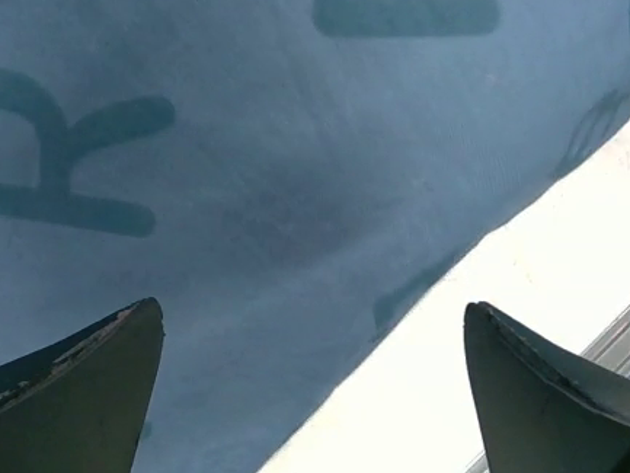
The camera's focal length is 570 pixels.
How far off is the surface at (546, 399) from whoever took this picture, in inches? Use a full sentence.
The range from the camera to the surface at (546, 399) is 3.6 in.

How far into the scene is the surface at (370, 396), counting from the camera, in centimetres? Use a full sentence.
In this image, the depth of the surface at (370, 396) is roughly 30.6 cm.

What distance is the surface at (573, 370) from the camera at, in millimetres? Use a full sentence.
Looking through the camera, the surface at (573, 370) is about 95 mm away.

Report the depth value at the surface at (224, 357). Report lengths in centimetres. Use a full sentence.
The camera sees the surface at (224, 357) at a depth of 20.5 cm.

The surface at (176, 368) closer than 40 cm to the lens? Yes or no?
yes

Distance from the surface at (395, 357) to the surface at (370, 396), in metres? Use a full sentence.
The Euclidean distance from the surface at (370, 396) to the surface at (395, 357) measures 0.025 m.

